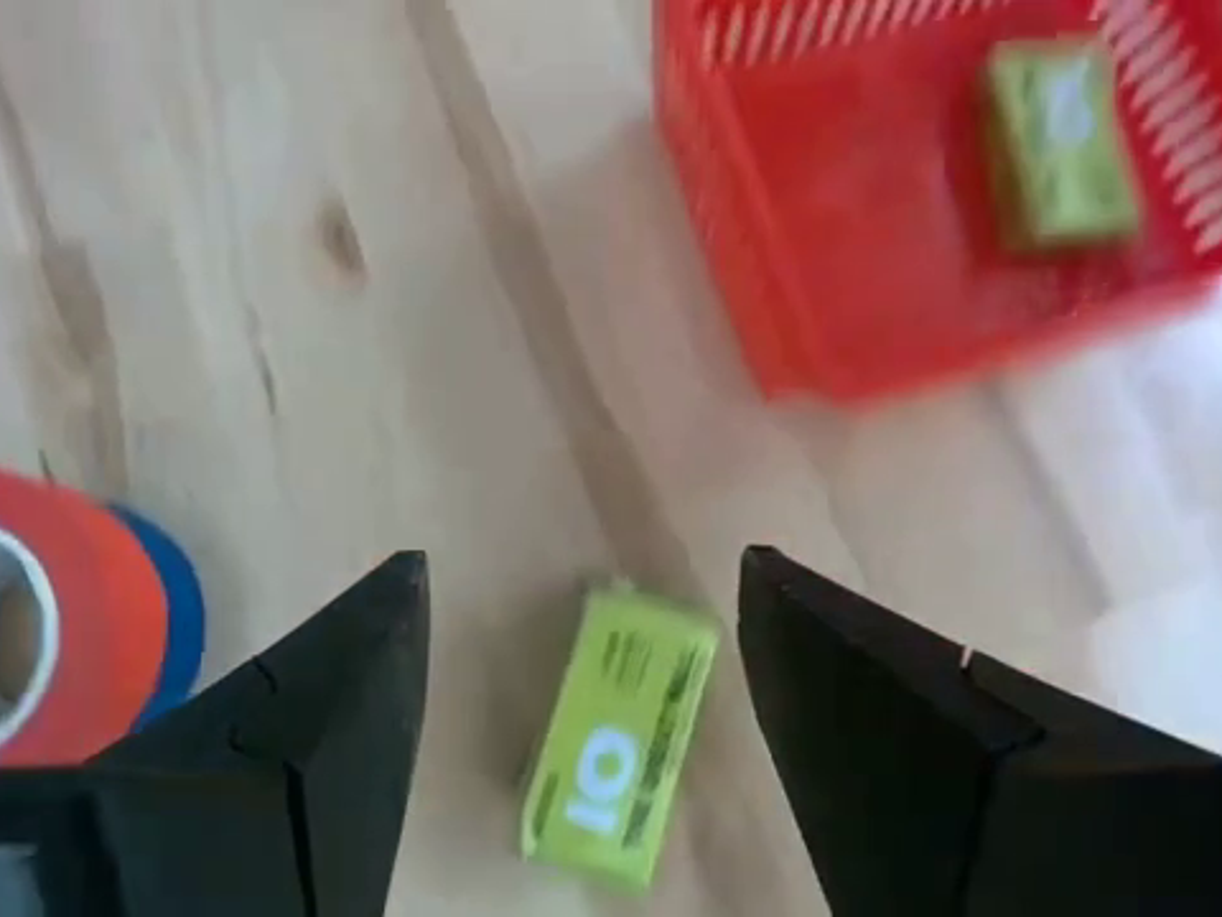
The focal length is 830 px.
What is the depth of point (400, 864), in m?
0.184
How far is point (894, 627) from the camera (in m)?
0.081
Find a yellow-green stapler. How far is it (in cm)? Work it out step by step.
Location: (617, 739)
Endpoints: (579, 871), (661, 598)
Size in the image = sqrt((661 - 579)**2 + (871 - 598)**2) = 285 px
True size ~ 5.8 cm
Depth = focal length * true size / size in the image = 830 * 5.8 / 285 = 16.9 cm
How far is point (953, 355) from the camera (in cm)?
16.5
